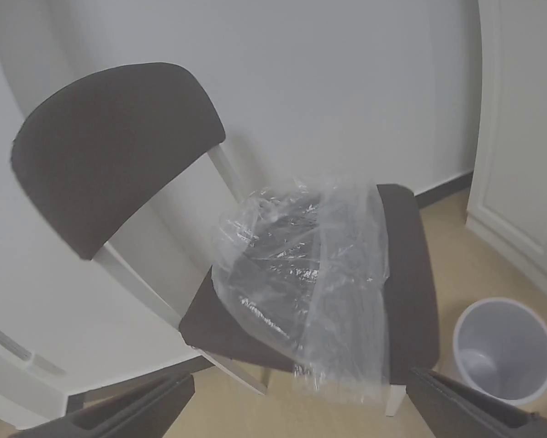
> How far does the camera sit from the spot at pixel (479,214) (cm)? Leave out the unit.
70.2
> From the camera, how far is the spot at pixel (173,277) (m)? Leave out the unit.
0.652
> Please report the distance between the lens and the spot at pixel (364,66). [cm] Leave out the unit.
64.1
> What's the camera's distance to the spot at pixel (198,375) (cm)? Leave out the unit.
70.3
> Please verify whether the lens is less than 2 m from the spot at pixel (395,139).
yes
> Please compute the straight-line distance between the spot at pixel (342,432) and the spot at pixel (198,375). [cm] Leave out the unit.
52.0
